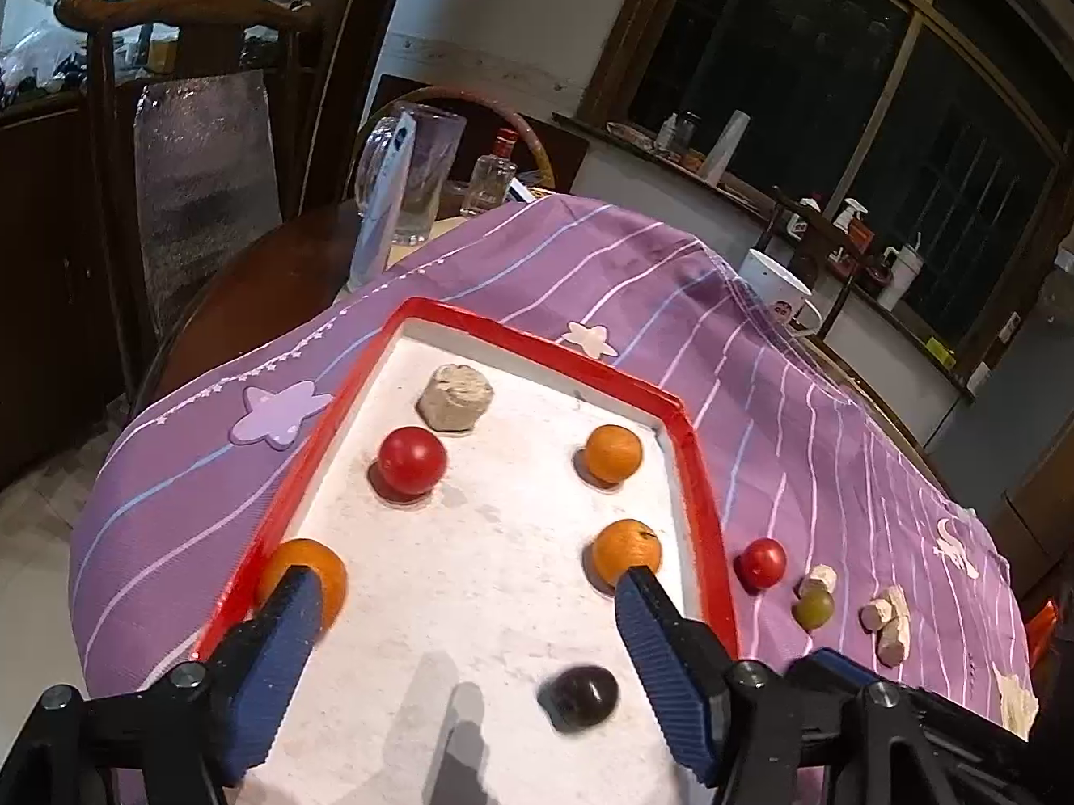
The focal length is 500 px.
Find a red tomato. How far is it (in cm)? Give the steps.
Position in the image: (412, 456)
Edges: (384, 439), (438, 481)
Size in the image = √((438 − 384)² + (481 − 439)²) = 68 px
Actual size ≈ 3.1 cm
Depth = focal length × actual size ÷ size in the image = 500 × 3.1 ÷ 68 = 22.8 cm
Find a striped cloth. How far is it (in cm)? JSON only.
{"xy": [802, 467], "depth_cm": 38.2}
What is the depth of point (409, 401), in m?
0.280
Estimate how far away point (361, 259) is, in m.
0.385
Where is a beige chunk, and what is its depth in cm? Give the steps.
Position in the image: (456, 398)
Edges: (427, 384), (482, 413)
Size in the image = √((482 − 427)² + (413 − 384)²) = 62 px
Actual size ≈ 3.3 cm
Depth = focal length × actual size ÷ size in the image = 500 × 3.3 ÷ 62 = 26.6 cm
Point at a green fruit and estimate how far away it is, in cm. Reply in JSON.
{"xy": [816, 605], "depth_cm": 24.0}
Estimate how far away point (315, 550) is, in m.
0.164
